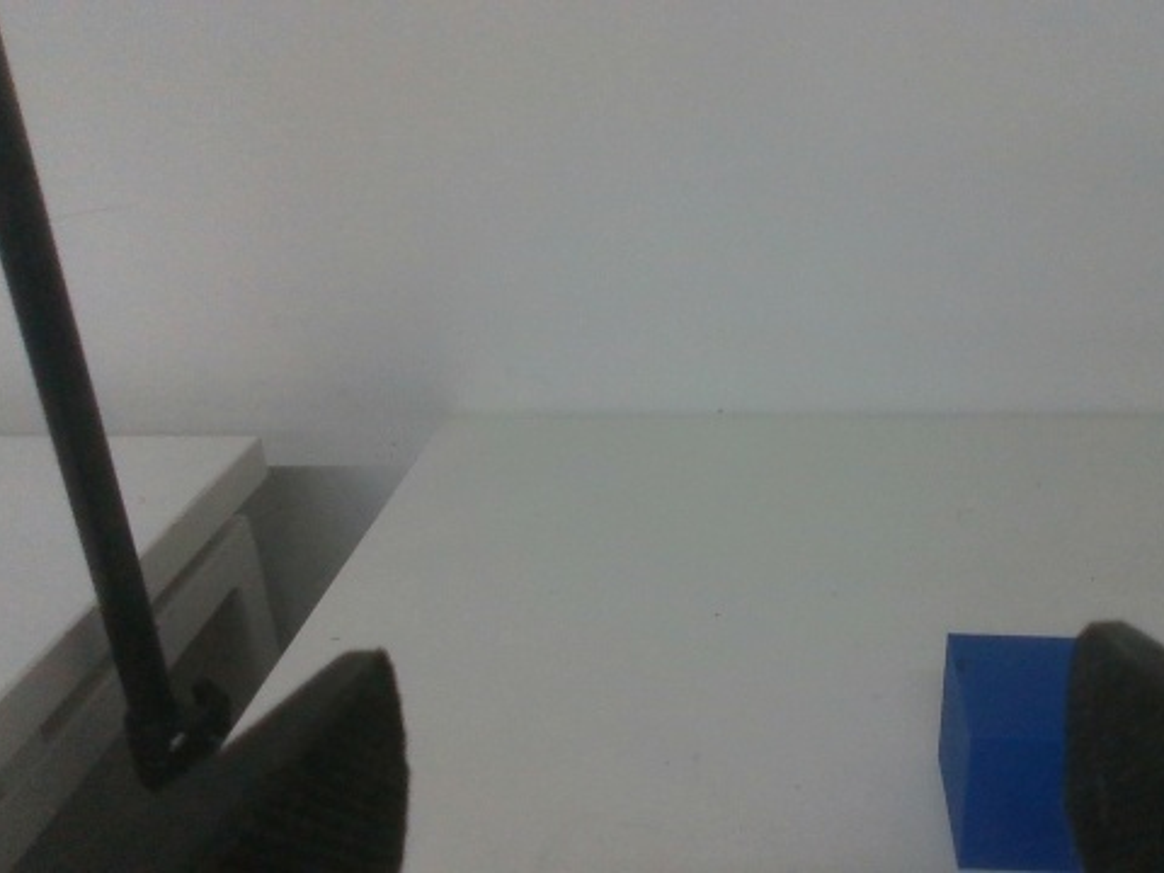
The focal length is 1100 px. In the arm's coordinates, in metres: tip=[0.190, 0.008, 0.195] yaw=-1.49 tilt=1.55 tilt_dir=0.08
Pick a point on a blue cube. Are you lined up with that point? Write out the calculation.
Blue cube: at (1014, 782)
Where the gripper would land if it went straight down: below the picture
Error right in the picture: about 0.079 m
Error up in the picture: about 0.150 m
Picture right, in the arm's axes = (cos(yaw), sin(yaw)) = (cos(-1.49), sin(-1.49)) = (0.081, -0.997)
Picture up, in the arm's axes = (-sin(yaw), cos(yaw)) = (0.997, 0.081)
Move = error right * picture right + error up * picture up = 0.079 * (0.081, -0.997) + 0.150 * (0.997, 0.081) = (0.156, -0.067) m
Goal = tip + move = (0.190, 0.008) + (0.156, -0.067) = (0.346, -0.059) m
Length of the move = sqrt(0.156^2 + (-0.067)^2) = 0.170 m
Lined up (within 0.02 m)? 0.170 >= 0.02, so no
